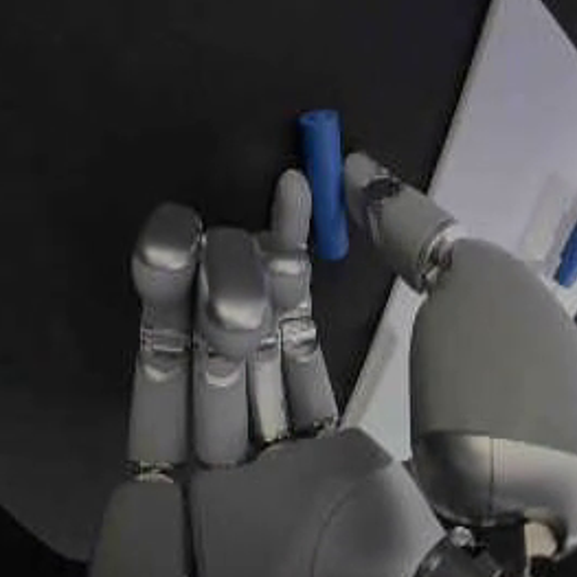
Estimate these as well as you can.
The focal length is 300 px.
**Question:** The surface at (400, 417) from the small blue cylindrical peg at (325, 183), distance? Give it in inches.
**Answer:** Around 8.1 in, point to point.

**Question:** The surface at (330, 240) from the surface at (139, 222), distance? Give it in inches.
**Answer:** About 3.2 in, straight-line.

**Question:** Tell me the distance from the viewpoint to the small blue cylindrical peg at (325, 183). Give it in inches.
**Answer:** Maybe 4.4 in.

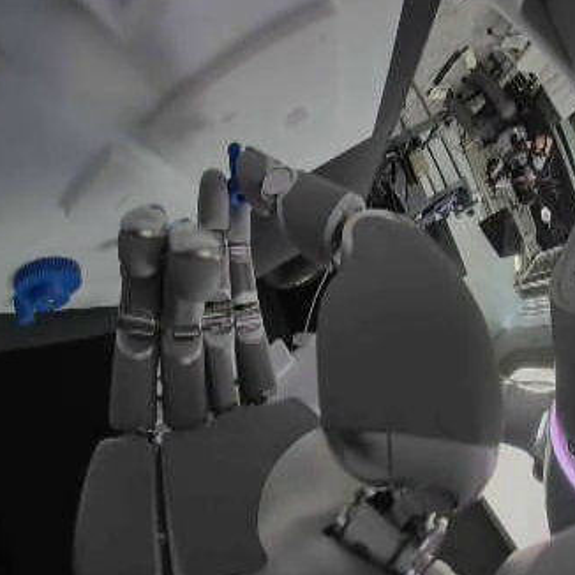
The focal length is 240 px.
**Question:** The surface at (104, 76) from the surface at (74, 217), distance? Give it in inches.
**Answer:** Around 3.6 in, point to point.

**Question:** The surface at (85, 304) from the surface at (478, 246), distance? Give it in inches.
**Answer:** About 137.8 in, straight-line.

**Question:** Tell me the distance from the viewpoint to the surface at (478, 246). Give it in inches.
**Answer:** Maybe 95.4 in.

